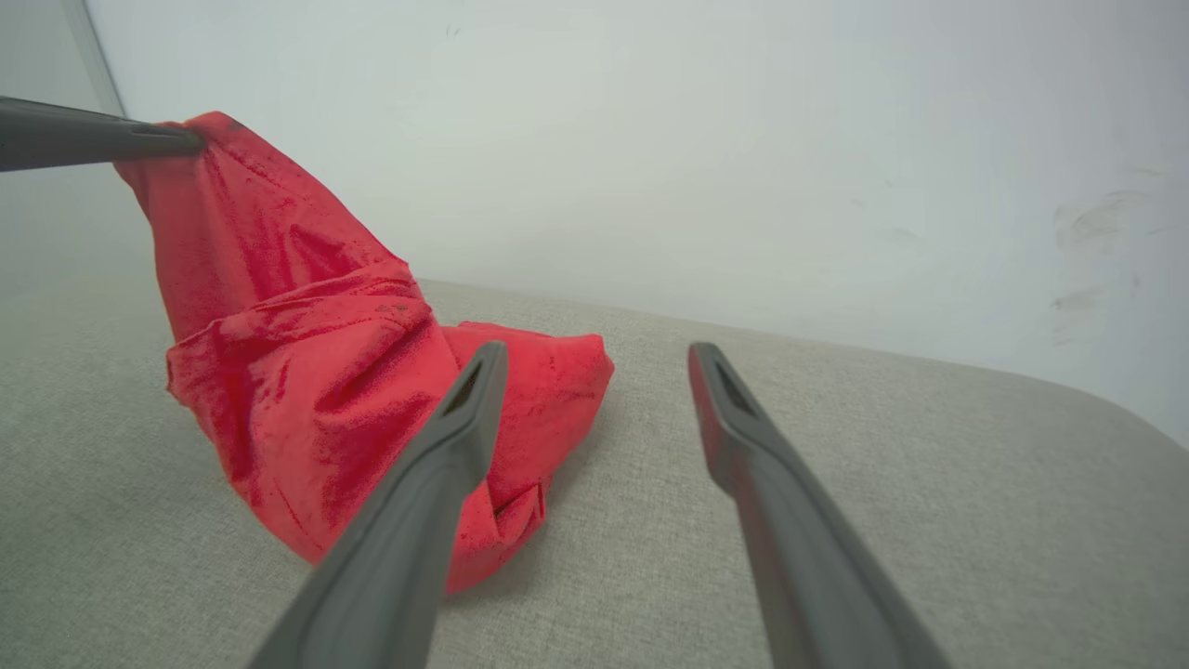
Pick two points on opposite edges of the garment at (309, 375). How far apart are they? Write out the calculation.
Actual span ≈ 12.7 cm
Edges: (239, 495), (385, 248)
Span in pixels = √((385 − 239)² + (495 − 248)²) = 287 px
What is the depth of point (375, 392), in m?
0.184
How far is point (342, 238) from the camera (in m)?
0.229
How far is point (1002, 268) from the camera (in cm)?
48.9
